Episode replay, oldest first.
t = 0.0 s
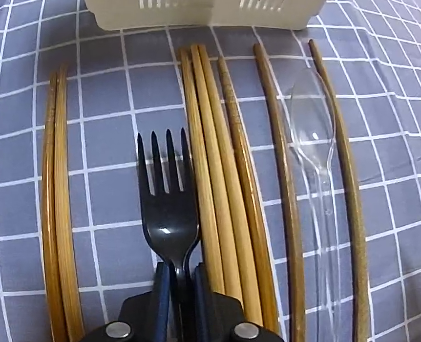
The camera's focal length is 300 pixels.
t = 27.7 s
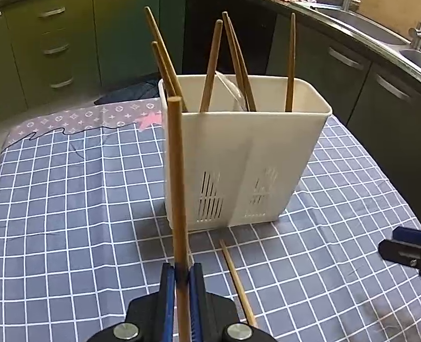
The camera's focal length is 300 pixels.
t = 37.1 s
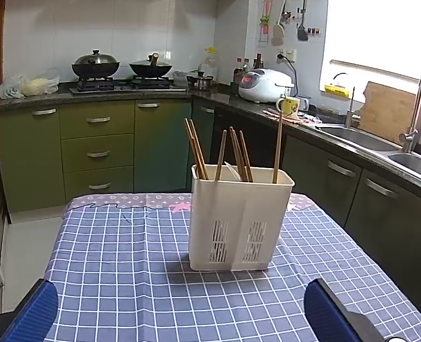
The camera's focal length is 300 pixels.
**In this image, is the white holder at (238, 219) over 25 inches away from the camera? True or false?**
false

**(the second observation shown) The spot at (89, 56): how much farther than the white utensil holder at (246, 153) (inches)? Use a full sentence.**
How much farther the spot at (89, 56) is than the white utensil holder at (246, 153) from the camera: 51.2 inches.

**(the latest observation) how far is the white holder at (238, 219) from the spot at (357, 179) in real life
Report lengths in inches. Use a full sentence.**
Measured in 3D, the distance from the spot at (357, 179) to the white holder at (238, 219) is 29.4 inches.

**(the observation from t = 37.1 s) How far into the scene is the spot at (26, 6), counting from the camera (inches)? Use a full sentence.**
From the lens, the spot at (26, 6) is about 63.5 inches away.

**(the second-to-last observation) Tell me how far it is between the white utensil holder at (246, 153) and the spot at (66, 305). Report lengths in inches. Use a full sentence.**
The segment joining the white utensil holder at (246, 153) and the spot at (66, 305) has a length of 8.8 inches.

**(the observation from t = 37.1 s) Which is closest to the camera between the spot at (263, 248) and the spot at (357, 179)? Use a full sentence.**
Between the spot at (263, 248) and the spot at (357, 179), the one that comes first in depth is the spot at (263, 248).

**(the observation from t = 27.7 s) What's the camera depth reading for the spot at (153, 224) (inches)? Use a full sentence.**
Relative to the camera, the spot at (153, 224) sits at a depth of 13.0 inches.

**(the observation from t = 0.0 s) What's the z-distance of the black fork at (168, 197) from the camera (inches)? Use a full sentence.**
Measured from the camera, the black fork at (168, 197) is 5.2 inches away.

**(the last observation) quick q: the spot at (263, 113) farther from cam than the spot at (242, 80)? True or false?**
false

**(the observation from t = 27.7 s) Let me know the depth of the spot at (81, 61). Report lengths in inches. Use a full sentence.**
Looking through the camera, the spot at (81, 61) is about 60.6 inches away.

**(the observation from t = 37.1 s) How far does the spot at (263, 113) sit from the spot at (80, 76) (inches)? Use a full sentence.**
The vector from the spot at (80, 76) to the spot at (263, 113) has a length of 47.1 inches.

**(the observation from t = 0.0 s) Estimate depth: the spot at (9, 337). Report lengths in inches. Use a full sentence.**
The range from the camera to the spot at (9, 337) is 4.1 inches.

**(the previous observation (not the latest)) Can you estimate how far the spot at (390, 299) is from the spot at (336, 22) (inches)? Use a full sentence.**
The real-world distance between the spot at (336, 22) and the spot at (390, 299) is approximately 35.0 inches.

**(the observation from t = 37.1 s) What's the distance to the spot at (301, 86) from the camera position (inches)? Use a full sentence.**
Along the camera's viewing axis, the spot at (301, 86) is 73.2 inches out.

